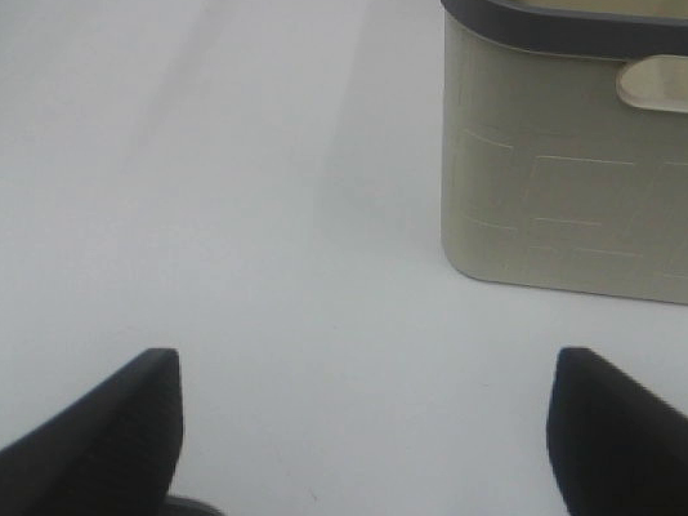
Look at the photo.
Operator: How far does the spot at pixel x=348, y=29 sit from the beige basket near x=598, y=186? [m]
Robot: approx. 0.353 meters
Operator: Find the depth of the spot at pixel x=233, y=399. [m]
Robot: approx. 0.387 meters
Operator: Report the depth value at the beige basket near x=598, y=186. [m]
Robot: approx. 0.328 meters
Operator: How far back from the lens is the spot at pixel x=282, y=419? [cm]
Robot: approx. 37.8 centimeters
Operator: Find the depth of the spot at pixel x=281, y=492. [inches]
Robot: approx. 14.0 inches
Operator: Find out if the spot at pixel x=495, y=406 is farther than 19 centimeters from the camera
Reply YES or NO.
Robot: YES
